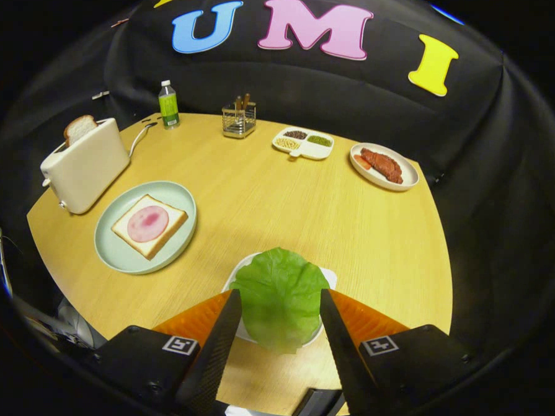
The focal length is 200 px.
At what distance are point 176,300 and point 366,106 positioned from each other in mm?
774

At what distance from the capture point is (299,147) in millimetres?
513

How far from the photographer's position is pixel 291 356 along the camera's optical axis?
0.614ft

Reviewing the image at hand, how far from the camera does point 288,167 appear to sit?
1.536ft

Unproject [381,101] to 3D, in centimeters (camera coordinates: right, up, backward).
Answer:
(34.3, 41.3, -52.8)

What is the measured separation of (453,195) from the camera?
0.62m

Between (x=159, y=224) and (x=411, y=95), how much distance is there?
2.654 ft

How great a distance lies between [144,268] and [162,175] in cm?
28.6

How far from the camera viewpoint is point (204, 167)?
45.9 cm

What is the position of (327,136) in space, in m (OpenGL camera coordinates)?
(0.152, 0.254, -0.575)

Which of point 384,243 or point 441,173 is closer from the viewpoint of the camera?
point 384,243

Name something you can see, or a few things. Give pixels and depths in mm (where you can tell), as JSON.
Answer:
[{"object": "wooden table", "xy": [318, 217], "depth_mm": 362}, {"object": "white tray", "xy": [328, 278]}, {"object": "bread", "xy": [149, 225], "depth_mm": 291}, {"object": "plate", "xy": [116, 253], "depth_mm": 256}, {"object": "toaster", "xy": [85, 165]}, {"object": "greens", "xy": [281, 297]}]

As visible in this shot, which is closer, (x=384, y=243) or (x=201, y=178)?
(x=384, y=243)

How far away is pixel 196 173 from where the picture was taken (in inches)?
17.30

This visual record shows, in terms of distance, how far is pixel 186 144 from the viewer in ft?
1.77

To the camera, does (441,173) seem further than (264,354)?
Yes

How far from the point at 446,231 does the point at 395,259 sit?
0.63 metres

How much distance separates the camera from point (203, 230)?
328 millimetres
